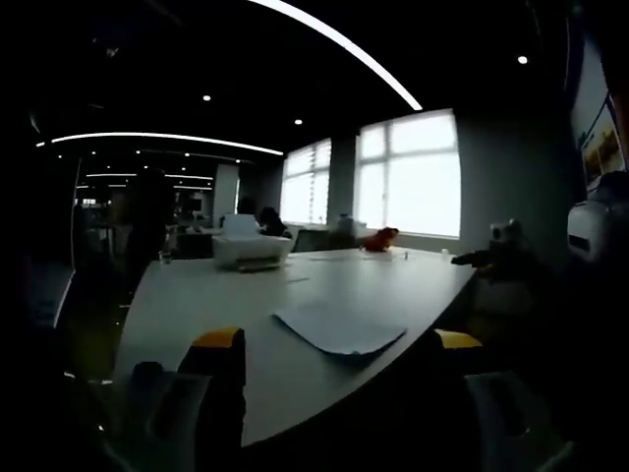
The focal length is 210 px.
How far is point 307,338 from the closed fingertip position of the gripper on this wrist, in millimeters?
344

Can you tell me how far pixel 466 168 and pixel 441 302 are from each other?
7.103 ft

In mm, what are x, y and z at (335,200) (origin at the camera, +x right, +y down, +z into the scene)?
(64, -629, 3614)

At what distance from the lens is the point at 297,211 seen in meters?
4.442

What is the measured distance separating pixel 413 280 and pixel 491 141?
2203mm

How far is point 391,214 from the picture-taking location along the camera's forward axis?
2922 mm

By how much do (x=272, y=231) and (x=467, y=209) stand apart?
268.7 cm

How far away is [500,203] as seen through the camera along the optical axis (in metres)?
1.756

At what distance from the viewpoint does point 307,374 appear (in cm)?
30.0

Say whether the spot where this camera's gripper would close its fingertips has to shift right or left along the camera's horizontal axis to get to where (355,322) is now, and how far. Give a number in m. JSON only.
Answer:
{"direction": "right", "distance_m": 0.064}

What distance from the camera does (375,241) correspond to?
6.500 ft

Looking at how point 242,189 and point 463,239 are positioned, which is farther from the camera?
point 242,189

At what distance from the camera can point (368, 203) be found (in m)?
3.224

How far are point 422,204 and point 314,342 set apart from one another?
258.1cm

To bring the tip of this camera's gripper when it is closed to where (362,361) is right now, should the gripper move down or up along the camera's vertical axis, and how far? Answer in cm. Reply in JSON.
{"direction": "down", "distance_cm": 19.1}

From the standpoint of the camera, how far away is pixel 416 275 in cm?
103.3

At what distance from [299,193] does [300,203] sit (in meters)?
0.225

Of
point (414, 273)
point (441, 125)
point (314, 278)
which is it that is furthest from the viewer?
point (441, 125)

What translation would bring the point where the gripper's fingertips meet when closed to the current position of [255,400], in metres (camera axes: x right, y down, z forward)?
(-0.110, 0.191, 0.092)

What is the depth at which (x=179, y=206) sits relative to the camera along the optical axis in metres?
4.771

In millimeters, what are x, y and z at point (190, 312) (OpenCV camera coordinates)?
(-389, 209, 442)

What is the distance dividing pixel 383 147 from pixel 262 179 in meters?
3.955

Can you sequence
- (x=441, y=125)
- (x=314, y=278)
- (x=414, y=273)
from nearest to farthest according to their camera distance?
(x=314, y=278)
(x=414, y=273)
(x=441, y=125)

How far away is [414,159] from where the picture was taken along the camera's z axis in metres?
2.615

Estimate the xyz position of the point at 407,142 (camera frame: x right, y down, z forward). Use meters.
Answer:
(1.100, -1.369, 2.670)

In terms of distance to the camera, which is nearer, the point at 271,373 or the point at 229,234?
the point at 271,373

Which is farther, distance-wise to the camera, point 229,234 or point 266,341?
point 229,234
